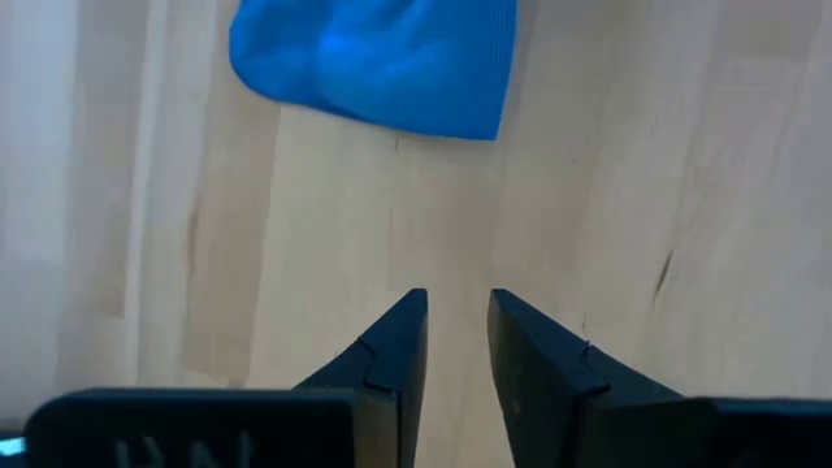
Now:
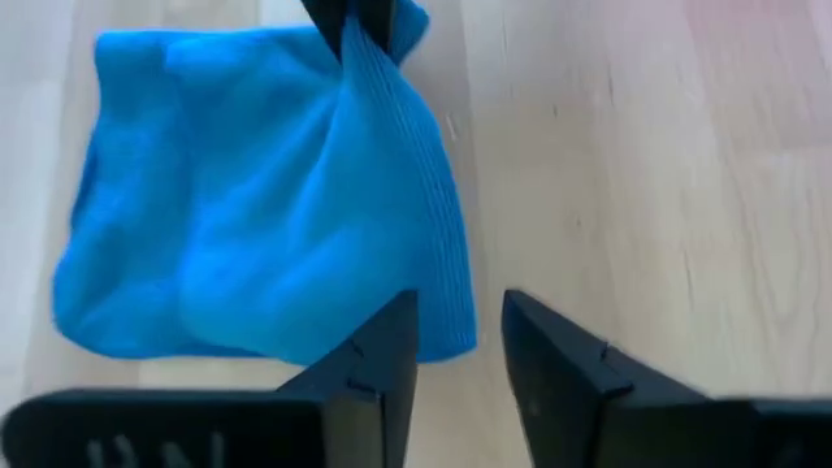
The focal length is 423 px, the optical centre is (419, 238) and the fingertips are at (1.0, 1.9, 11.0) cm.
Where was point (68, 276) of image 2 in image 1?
[242, 31]
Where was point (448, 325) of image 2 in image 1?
[482, 121]
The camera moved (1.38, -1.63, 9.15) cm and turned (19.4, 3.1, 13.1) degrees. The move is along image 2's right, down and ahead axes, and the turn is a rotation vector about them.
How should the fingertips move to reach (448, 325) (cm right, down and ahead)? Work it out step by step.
Match in image 1: (482, 121)
Lens distortion: small
Corrected for the turn = (482, 121) rotated by (-19.4, -3.1, -13.1) degrees = (446, 258)
Parallax in y = 258 - 325 = -67 px
Pixels from centre = 258 - 238 = 20 px
Depth = (focal length * move down - pixels from centre * move ahead) / parallax = (423 * (-1.63) - 20 * 9.15) / (-67) = (-689.49 - 183) / (-67) = -872.49 / (-67) = 13.0 cm
Right of the camera = (x - centre x) * depth / focal length = (448 - 419) * 13.0 / 423 = 0.9 cm
Down from the camera = (y - centre y) * depth / focal length = (325 - 238) * 13.0 / 423 = 2.7 cm
Offset = (right, down, depth) - fingertips = (0.9, 2.7, 13.0) - (1.0, 1.9, 11.0) = (-0.1, 0.8, 2.0) cm
Between the fingers? no
